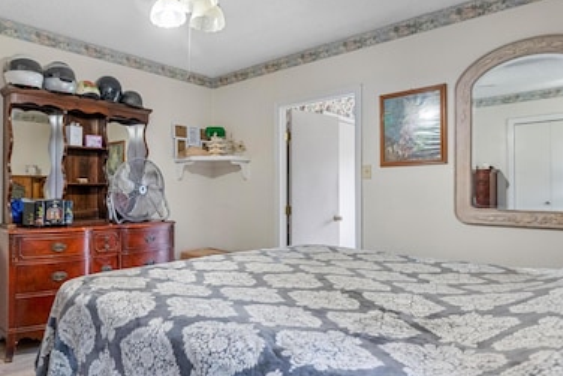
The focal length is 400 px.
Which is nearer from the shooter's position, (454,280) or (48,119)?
(454,280)

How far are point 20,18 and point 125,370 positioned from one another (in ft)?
9.08

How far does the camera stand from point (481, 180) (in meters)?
2.94

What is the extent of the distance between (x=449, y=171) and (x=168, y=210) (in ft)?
7.69

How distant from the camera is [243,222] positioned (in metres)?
4.10

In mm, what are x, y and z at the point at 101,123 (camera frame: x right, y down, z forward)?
(-1599, -569, 3239)

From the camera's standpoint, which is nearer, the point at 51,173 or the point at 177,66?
the point at 51,173

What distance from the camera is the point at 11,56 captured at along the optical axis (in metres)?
2.66

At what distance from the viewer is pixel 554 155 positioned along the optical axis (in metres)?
2.75

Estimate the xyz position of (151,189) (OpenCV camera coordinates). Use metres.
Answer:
(-1.13, 0.01, 3.25)

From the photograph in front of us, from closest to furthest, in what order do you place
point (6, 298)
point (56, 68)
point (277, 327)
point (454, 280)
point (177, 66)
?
1. point (277, 327)
2. point (454, 280)
3. point (6, 298)
4. point (56, 68)
5. point (177, 66)

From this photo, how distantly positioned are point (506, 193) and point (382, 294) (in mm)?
1784

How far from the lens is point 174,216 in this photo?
3893 millimetres

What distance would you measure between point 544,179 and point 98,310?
8.81ft

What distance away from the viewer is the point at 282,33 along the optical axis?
326 cm

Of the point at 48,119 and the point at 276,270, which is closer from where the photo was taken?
the point at 276,270

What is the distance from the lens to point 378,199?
331cm

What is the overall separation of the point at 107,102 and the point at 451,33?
2.61 m

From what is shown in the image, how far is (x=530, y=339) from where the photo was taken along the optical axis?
999 millimetres

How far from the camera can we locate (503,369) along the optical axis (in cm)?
86

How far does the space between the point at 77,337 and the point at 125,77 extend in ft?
9.14

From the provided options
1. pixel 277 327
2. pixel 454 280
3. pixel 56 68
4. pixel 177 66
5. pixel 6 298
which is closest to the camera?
pixel 277 327

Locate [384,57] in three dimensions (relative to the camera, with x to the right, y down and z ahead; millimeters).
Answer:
(736, -1004, 3292)
